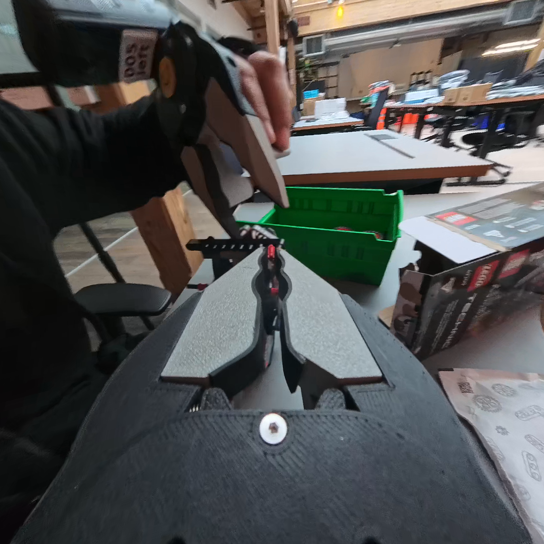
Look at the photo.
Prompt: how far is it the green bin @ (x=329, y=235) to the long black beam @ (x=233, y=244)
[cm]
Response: My estimate is 21.6 centimetres.

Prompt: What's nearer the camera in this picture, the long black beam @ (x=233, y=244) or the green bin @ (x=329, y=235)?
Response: Should be the long black beam.

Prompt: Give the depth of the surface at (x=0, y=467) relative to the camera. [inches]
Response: Somewhere near 8.7 inches.

